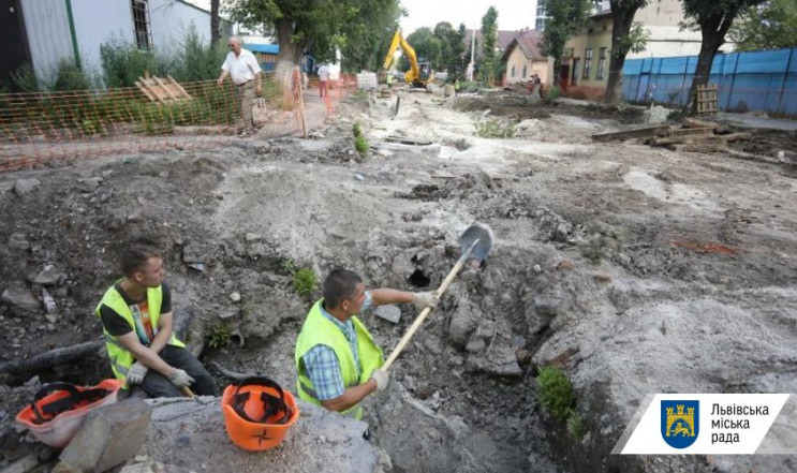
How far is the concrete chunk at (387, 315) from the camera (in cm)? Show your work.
Opposite edges: (375, 308), (400, 318)
Real size ≈ 27.0 cm
Size in pixels = √((400 − 375)² + (318 − 308)²) = 27 px
Focal length ≈ 490 px
Depth = focal length × real size / size in pixels = 490 × 27.0 / 27 = 490.0 cm
